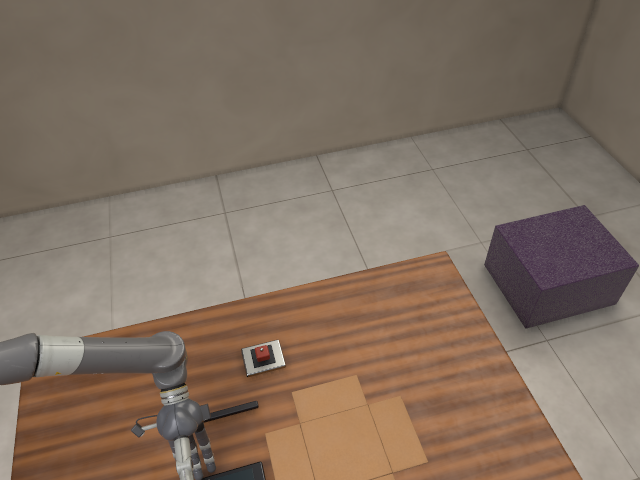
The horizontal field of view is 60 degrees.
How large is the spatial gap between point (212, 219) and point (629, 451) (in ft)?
7.202

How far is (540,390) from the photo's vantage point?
2277 millimetres

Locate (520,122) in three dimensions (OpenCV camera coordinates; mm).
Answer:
(1293, -758, 3565)

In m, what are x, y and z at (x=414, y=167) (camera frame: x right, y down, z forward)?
(0.562, -0.431, 3.286)

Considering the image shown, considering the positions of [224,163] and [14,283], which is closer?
[14,283]

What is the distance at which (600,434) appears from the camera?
84.37 inches

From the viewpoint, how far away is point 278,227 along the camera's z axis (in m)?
2.974

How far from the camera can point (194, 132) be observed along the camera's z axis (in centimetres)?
304.5

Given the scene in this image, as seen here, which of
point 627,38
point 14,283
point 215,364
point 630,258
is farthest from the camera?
point 627,38

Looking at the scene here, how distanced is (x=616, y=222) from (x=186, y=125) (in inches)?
92.71

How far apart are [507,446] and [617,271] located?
4.400 feet

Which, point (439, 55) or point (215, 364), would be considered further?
point (439, 55)

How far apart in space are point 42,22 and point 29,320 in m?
1.356

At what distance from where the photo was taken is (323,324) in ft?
5.234

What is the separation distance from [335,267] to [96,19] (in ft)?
5.229

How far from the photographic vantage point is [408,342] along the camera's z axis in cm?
154.5

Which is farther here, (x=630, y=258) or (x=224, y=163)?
(x=224, y=163)

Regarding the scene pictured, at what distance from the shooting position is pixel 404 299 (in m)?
1.648

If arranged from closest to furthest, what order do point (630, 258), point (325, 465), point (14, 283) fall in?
point (325, 465), point (630, 258), point (14, 283)

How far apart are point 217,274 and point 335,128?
1.159m

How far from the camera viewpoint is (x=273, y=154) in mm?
3298

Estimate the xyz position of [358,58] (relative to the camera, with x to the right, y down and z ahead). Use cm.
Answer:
(20.9, -98.5, 300.0)

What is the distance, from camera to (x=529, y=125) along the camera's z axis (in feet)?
11.614
